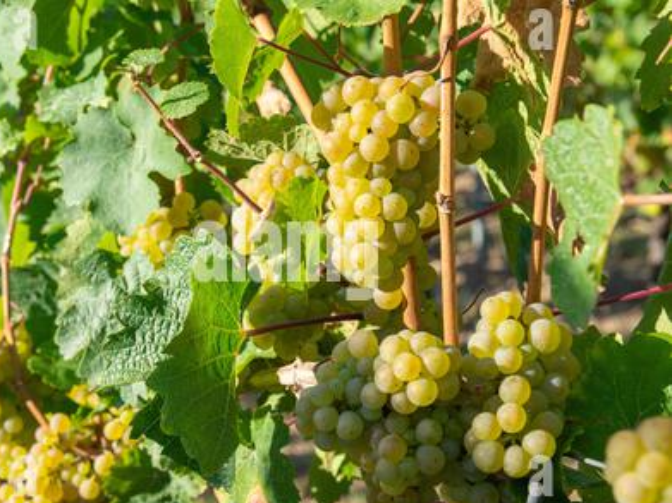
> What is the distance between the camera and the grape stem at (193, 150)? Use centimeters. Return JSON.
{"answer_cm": 98.6}
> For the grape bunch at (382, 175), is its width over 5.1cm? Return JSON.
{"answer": true}
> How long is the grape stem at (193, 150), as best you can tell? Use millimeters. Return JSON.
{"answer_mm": 110}
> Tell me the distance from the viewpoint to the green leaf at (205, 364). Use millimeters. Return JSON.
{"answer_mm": 878}
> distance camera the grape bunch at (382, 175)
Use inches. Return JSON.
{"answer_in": 33.2}
